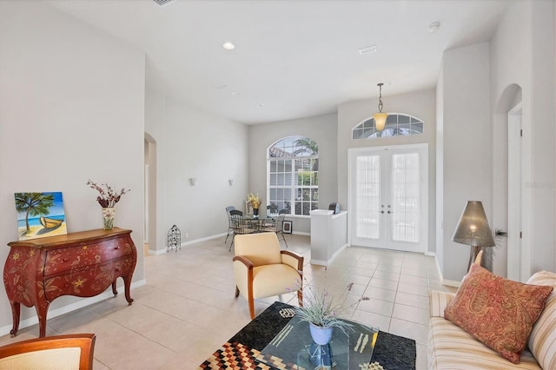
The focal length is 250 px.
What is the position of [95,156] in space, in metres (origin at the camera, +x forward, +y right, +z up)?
(3.30, -2.38, 0.37)

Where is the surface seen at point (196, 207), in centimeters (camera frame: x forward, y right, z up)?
(670, -216, -59)

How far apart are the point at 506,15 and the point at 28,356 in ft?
16.9

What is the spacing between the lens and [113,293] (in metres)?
3.44

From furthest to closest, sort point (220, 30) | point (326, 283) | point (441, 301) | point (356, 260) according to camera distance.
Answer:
point (356, 260) > point (326, 283) > point (220, 30) > point (441, 301)

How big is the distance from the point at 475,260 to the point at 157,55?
4.98 metres

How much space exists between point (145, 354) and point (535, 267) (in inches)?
143

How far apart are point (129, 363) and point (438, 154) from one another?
5.44 m

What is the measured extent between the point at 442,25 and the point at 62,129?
16.0ft

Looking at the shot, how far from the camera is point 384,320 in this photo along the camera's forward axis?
2826mm

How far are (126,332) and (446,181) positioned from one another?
467 centimetres

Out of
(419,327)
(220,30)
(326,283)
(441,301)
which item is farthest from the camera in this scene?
(326,283)

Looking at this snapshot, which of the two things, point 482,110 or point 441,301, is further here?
point 482,110

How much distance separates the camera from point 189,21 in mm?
3115

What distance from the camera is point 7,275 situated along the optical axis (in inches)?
99.9

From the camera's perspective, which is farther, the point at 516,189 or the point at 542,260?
the point at 516,189

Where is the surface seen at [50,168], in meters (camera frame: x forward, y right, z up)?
(2.90, -2.61, 0.19)

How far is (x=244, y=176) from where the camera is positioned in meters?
8.51

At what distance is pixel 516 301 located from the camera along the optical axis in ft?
5.33

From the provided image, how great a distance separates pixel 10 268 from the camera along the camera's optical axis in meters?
2.53

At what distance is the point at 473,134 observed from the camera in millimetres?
3707

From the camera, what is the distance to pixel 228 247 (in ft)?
20.2

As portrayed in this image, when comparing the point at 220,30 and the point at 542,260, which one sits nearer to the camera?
the point at 542,260
